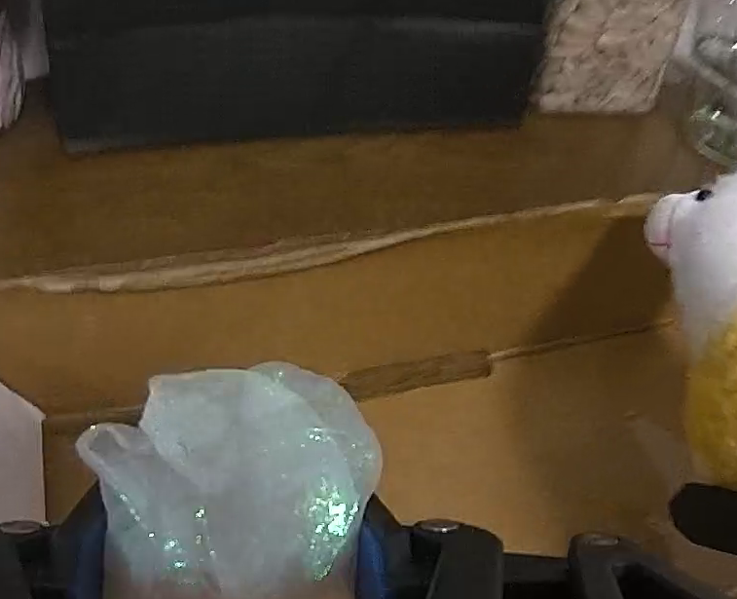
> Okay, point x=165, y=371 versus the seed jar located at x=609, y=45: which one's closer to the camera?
point x=165, y=371
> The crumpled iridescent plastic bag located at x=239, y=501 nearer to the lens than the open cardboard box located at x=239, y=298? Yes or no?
yes
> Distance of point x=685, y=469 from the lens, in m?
0.247 metres
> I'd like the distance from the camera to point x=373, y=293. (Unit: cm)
23.0 centimetres
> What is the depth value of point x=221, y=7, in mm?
317 millimetres
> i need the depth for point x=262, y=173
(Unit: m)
0.350 metres
